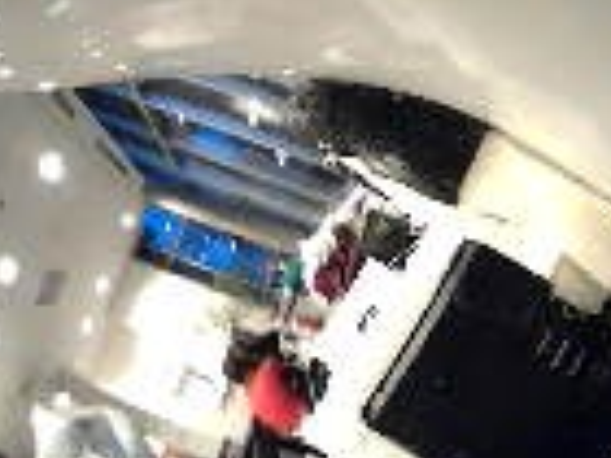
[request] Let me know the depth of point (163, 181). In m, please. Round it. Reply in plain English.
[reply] It's about 6.6 m away.
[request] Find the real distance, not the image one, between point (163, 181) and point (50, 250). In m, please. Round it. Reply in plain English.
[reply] About 2.9 m.
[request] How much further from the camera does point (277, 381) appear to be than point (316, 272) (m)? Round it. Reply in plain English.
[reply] About 0.3 m.
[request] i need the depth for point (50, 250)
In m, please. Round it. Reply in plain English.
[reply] I'd say 4.1 m.
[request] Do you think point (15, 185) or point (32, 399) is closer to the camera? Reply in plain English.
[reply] Pretty sure it's point (15, 185).
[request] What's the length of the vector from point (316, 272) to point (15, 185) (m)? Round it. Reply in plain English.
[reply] 3.9 m
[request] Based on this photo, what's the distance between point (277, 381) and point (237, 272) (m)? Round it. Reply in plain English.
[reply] That's roughly 5.0 m.
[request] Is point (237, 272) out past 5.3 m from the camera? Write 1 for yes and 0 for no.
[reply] 1
